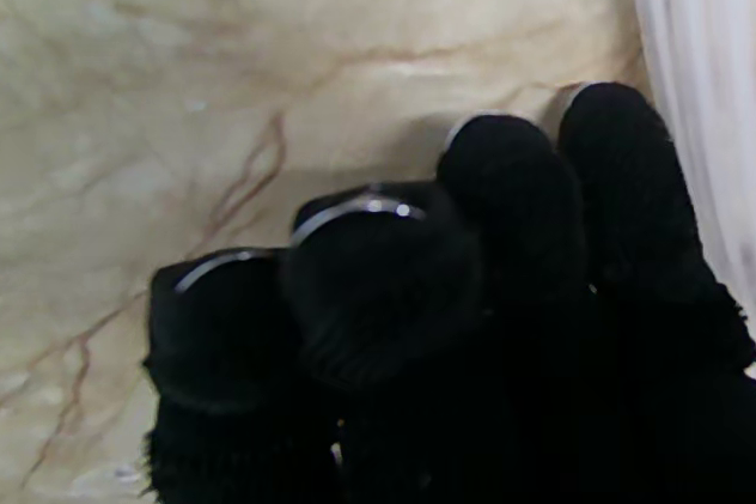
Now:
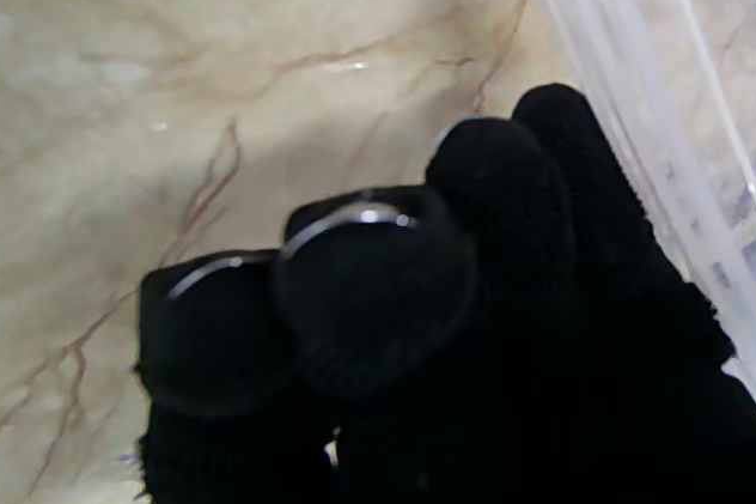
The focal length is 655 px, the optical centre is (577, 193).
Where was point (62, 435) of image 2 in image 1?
[59, 433]
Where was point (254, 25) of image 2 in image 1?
[317, 0]
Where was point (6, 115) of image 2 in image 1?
[29, 60]
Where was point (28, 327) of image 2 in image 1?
[33, 306]
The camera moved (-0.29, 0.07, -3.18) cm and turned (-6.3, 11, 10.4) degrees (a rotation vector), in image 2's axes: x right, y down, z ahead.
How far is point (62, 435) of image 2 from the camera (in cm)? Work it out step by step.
Match in image 1: (59, 433)
Lens distortion: small
With the camera's turn undone = (59, 433) rotated by (6.3, -11, -10.4) degrees = (-94, 503)
Disparity in x = -94 − 62 = -156 px
Pixels from centre = -94 − 577 = -671 px
Depth = (focal length × move right − pixels from centre × move ahead) ÷ disparity = (655 × (-0.29) − (-671) × (-3.18)) ÷ (-156) = (-189.95 − 2133.78) ÷ (-156) = -2323.73 ÷ (-156) = 14.9 cm
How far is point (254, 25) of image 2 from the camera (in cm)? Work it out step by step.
Match in image 1: (317, 0)
Lens distortion: small
With the camera's turn undone = (317, 0) rotated by (6.3, -11, -10.4) degrees = (100, -37)
Disparity in x = 100 − 254 = -154 px
Pixels from centre = 100 − 577 = -477 px
Depth = (focal length × move right − pixels from centre × move ahead) ÷ disparity = (655 × (-0.29) − (-477) × (-3.18)) ÷ (-154) = (-189.95 − 1516.86) ÷ (-154) = -1706.81 ÷ (-154) = 11.1 cm
